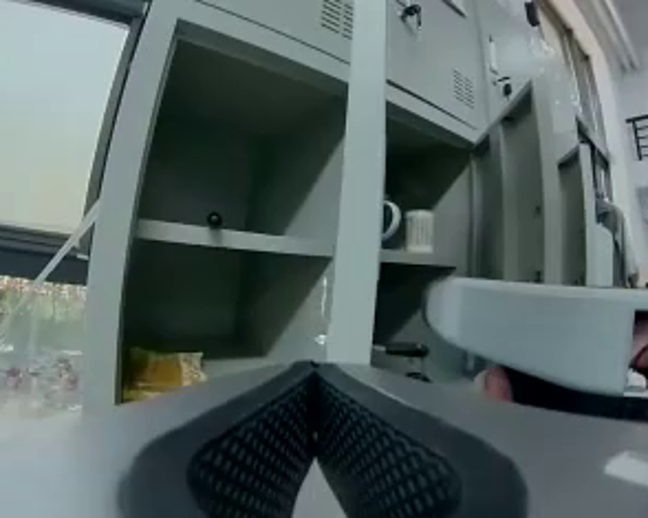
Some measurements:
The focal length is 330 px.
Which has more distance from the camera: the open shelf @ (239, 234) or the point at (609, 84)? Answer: The point at (609, 84)
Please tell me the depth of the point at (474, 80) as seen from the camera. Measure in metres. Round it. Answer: 0.57 m
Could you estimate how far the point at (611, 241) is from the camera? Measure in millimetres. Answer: 977 mm
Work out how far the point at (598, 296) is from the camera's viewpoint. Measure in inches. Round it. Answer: 3 in
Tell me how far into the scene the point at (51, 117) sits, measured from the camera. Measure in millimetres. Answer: 787 mm
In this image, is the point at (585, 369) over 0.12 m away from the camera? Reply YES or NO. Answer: NO
